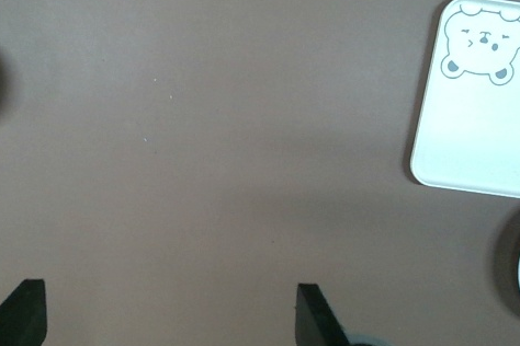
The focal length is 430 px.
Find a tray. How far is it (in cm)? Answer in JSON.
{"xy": [482, 127], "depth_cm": 60.3}
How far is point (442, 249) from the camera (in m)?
0.628
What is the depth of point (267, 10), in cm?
58.2
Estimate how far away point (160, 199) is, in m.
0.616
